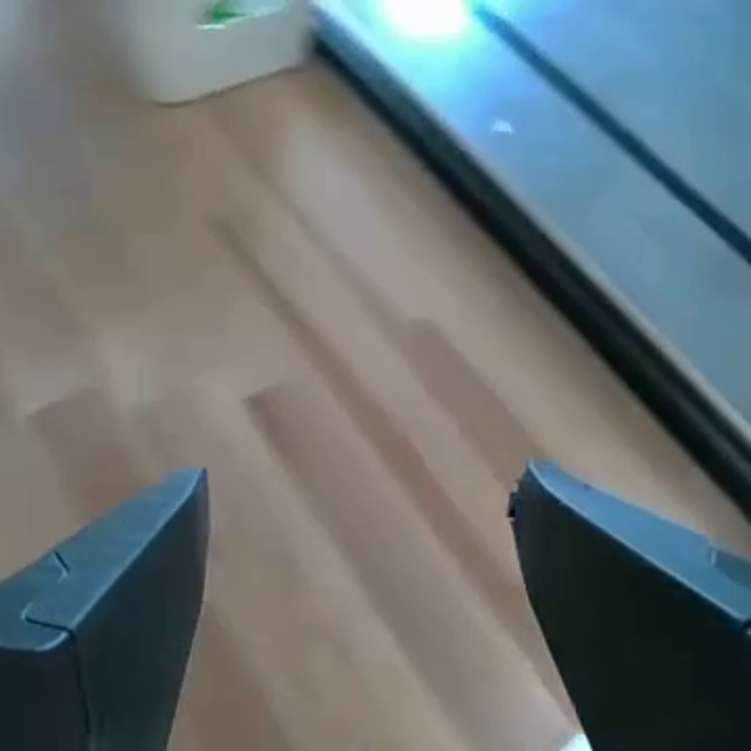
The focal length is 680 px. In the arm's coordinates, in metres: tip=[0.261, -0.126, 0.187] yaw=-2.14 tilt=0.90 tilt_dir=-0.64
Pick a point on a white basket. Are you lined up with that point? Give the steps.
White basket: pixel (197, 51)
Going straight down, the gripper lands at: (283, 667)
Error right in the image ≈ -0.063 m
Error up in the image ≈ 0.330 m
Image right, in the arm's axes = (cos(yaw), sin(yaw)) = (cos(-2.14), sin(-2.14)) = (-0.539, -0.842)
Image up, in the arm's axes = (-sin(yaw), cos(yaw)) = (0.842, -0.539)
Move = error right · image right + error up · image up = -0.063 · (-0.539, -0.842) + 0.330 · (0.842, -0.539) = (0.312, -0.125) m
Target = tip + move = (0.261, -0.126) + (0.312, -0.125) = (0.573, -0.251) m
Distance to move = √(0.312² + (-0.125)²) = 0.336 m
Lined up (within 0.02 m)? 0.336 ≥ 0.02, so no
